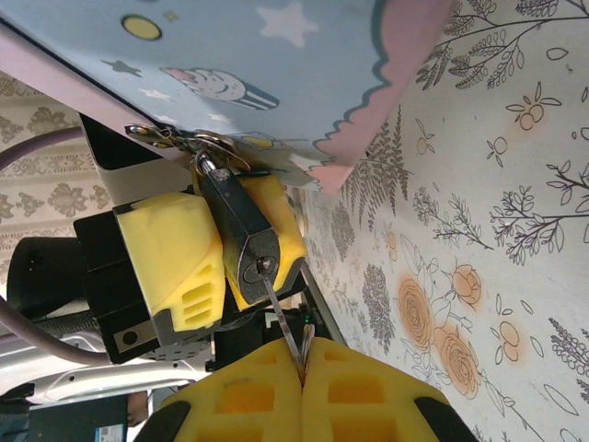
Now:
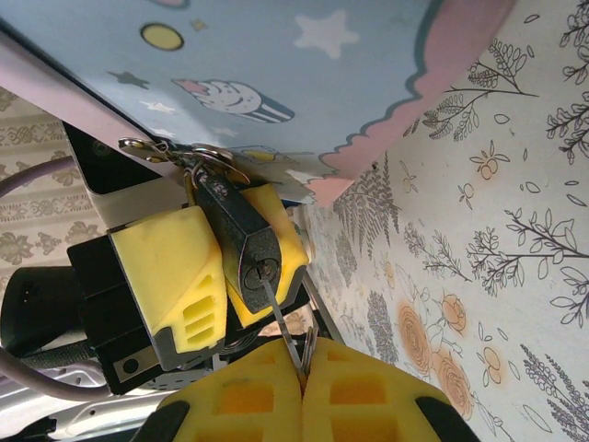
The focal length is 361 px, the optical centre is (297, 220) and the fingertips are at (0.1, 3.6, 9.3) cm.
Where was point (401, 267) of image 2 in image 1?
[407, 237]
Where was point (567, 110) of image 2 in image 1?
out of view
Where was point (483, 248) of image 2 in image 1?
[513, 210]
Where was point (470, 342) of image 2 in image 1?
[484, 316]
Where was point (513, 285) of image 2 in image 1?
[548, 252]
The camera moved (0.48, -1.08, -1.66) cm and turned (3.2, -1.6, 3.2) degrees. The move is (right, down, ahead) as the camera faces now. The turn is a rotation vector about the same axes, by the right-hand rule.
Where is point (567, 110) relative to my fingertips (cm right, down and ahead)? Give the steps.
Match in image 1: out of view, so can't triangulate
Depth by eye ~ 8.8 cm
Right of the camera = (x - centre x) * depth / focal length = (567 - 297) * 8.8 / 361 = 6.6 cm
Down from the camera = (y - centre y) * depth / focal length = (110 - 220) * 8.8 / 361 = -2.7 cm
Offset = (right, down, depth) - fingertips = (6.6, -2.7, 8.8) - (0.1, 3.6, 9.3) = (6.5, -6.3, -0.5) cm
Between the fingers? no
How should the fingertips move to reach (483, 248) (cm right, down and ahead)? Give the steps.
Match in image 1: (513, 210)
Lens distortion: small
Without the rotation = (513, 210) rotated by (-3.2, 1.6, -3.2) degrees = (526, 218)
Disparity in x = 526 - 483 = 43 px
Pixels from centre = 526 - 297 = 229 px
Depth = (focal length * move right - pixels from centre * move ahead) / disparity = (361 * 0.48 - 229 * (-1.66)) / 43 = (173.28 - (-380.14)) / 43 = 553.42 / 43 = 12.9 cm
Right of the camera = (x - centre x) * depth / focal length = (483 - 297) * 12.9 / 361 = 6.6 cm
Down from the camera = (y - centre y) * depth / focal length = (248 - 220) * 12.9 / 361 = 1.0 cm
Offset = (right, down, depth) - fingertips = (6.6, 1.0, 12.9) - (0.1, 3.6, 9.3) = (6.5, -2.6, 3.6) cm
Between the fingers? no
